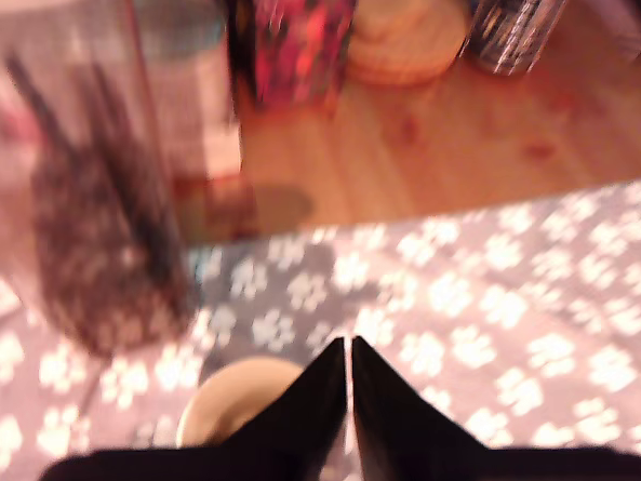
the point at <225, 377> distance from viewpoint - 0.274 m.
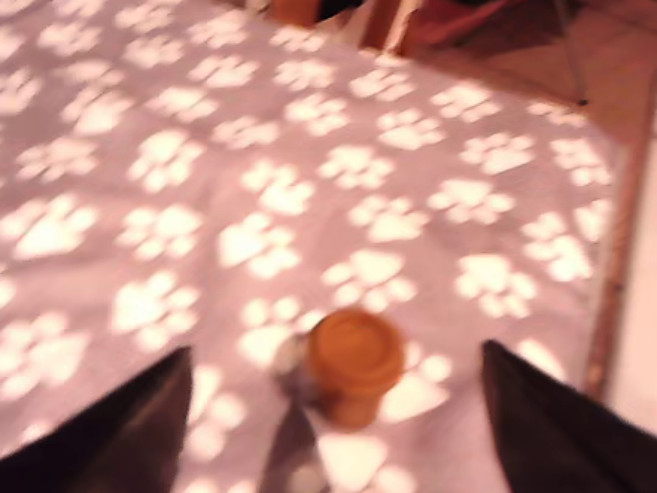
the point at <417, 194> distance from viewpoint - 0.301 m.
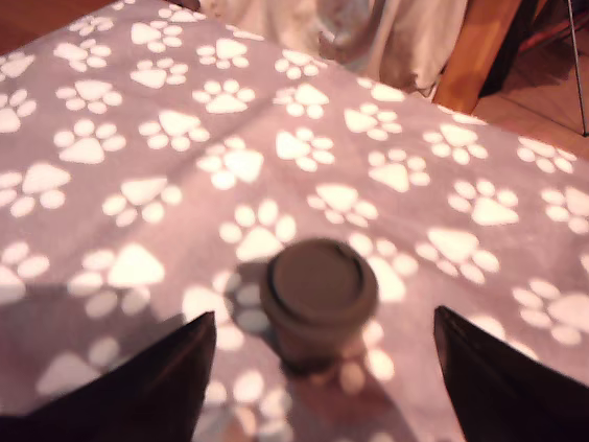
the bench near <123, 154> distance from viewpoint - 0.228 m.
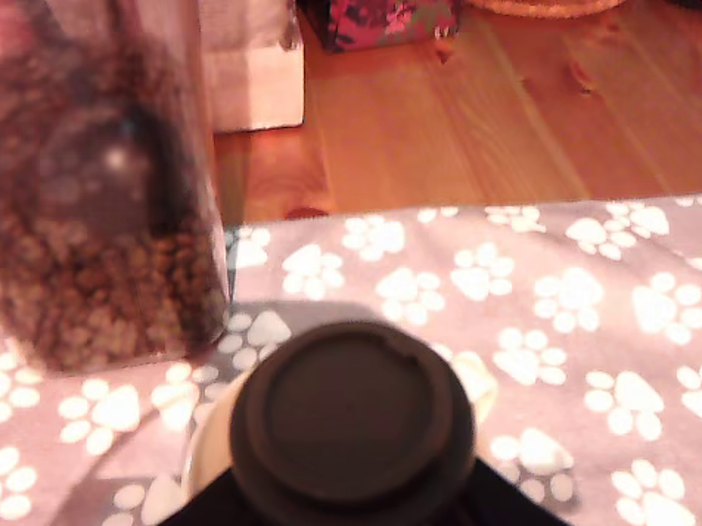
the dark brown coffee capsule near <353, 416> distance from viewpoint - 0.088 m.
